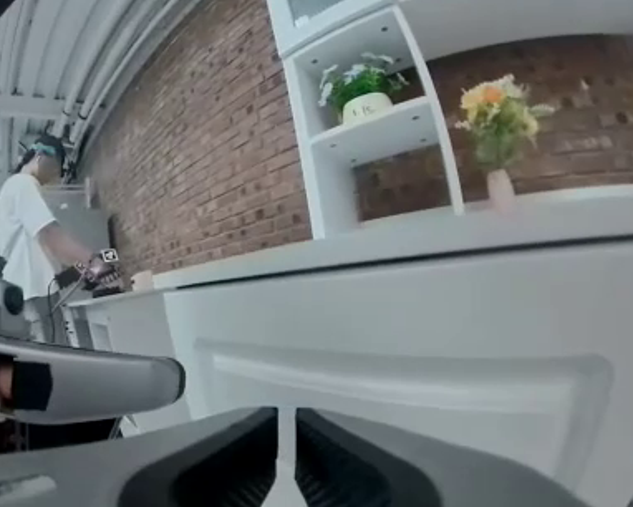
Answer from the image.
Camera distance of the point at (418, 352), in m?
Roughly 0.111 meters from the viewpoint.
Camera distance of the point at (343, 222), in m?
Roughly 0.631 meters from the viewpoint.
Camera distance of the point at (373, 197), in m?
Roughly 0.778 meters from the viewpoint.
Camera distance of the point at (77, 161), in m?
Roughly 2.307 meters from the viewpoint.
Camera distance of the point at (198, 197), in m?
Roughly 1.195 meters from the viewpoint.
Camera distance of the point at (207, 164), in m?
Roughly 1.148 meters from the viewpoint.
